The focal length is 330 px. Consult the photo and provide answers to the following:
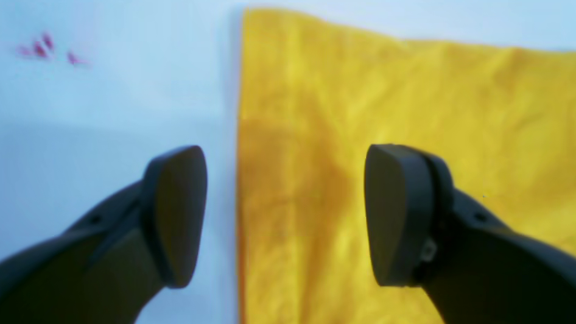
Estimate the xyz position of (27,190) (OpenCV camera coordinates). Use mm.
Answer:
(-101, 11, 128)

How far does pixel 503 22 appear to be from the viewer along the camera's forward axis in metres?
0.149

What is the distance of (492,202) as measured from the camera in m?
0.142

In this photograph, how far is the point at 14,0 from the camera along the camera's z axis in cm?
13.6

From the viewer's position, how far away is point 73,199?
129mm

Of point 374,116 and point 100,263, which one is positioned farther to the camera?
point 374,116

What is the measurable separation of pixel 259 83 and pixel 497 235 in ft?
0.334

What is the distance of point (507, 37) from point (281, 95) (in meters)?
0.104

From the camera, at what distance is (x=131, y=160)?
13.2 centimetres

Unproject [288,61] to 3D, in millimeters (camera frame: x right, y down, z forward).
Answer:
(0, -41, 139)

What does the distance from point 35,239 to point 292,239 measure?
0.325ft

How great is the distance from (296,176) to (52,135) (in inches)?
3.81

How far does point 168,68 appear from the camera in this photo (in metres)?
0.137

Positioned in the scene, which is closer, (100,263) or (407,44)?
(100,263)

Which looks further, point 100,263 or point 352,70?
point 352,70

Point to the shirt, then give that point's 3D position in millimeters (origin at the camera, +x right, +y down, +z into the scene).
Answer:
[477, 115], at (83, -20, 145)

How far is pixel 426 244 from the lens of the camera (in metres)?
0.079

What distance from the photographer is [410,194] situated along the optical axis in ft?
0.250
